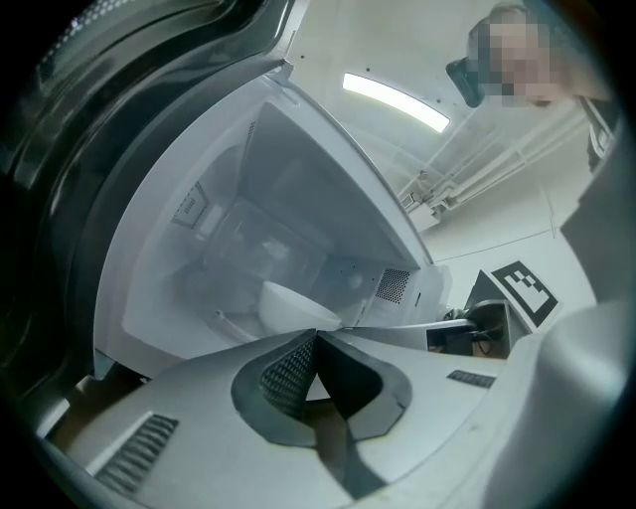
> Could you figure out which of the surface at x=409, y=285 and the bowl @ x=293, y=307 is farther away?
the surface at x=409, y=285
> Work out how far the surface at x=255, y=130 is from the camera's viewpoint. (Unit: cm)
10.2 centimeters
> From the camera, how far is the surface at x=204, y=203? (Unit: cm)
19.2 centimeters
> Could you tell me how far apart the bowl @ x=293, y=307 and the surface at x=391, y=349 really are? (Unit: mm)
93 millimeters
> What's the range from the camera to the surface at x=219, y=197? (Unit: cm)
21.6 centimeters
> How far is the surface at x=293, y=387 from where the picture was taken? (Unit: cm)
7.2 centimeters
